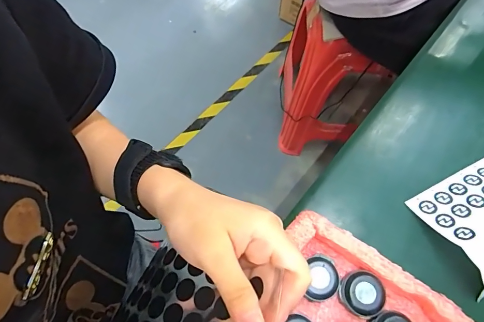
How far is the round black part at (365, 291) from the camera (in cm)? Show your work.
Opposite edges: (363, 270), (363, 317)
Real size ≈ 3.2 cm
Size in the image = 317 − 270 = 47 px
Focal length ≈ 340 px
Depth = focal length × real size ÷ size in the image = 340 × 3.2 ÷ 47 = 23.1 cm
